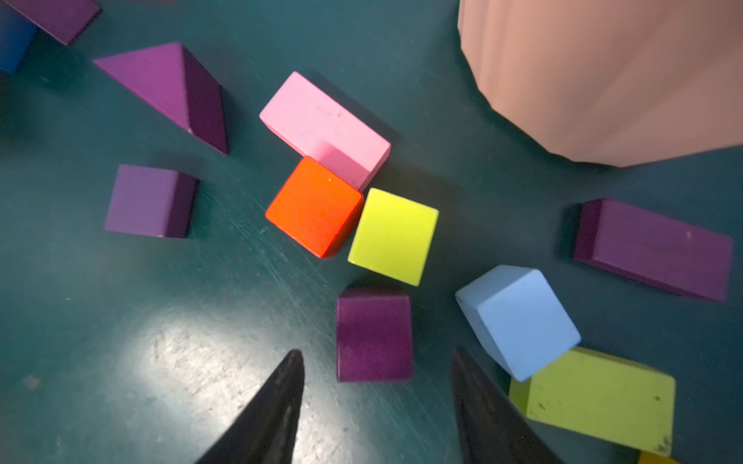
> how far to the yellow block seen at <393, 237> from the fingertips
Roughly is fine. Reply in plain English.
5 centimeters in a straight line.
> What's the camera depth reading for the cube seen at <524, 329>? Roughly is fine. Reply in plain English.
It's about 10 centimeters away.
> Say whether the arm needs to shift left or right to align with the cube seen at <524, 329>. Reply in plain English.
The cube seen at <524, 329>? right.
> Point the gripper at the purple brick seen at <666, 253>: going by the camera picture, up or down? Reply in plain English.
Shift up, then it points at the purple brick seen at <666, 253>.
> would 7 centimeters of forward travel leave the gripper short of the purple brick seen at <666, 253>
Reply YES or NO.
NO
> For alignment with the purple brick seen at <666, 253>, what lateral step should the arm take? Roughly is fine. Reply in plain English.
I'd say 13 centimeters to the right.
